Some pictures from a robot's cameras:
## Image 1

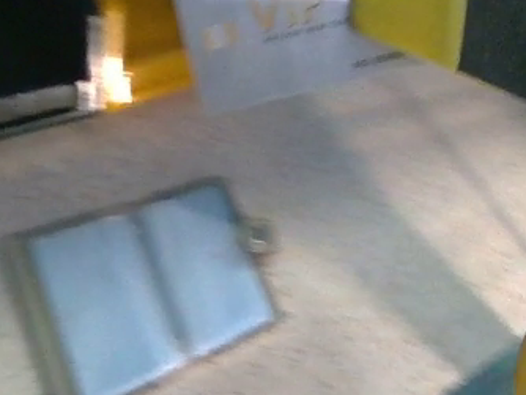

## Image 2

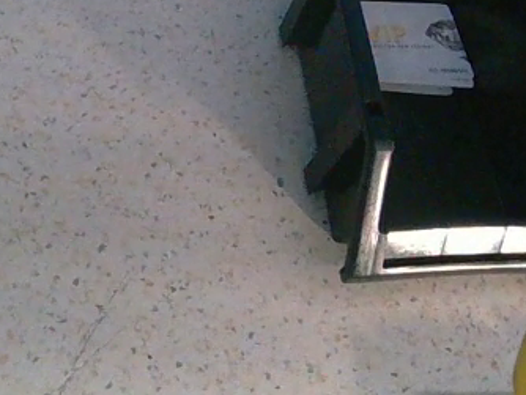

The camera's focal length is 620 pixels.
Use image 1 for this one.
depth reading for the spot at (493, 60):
203 mm
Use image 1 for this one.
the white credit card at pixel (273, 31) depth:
210 mm
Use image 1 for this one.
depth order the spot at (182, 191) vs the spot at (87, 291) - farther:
the spot at (182, 191)
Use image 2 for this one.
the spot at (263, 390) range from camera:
274 mm
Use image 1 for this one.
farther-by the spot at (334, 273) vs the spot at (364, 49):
242 mm
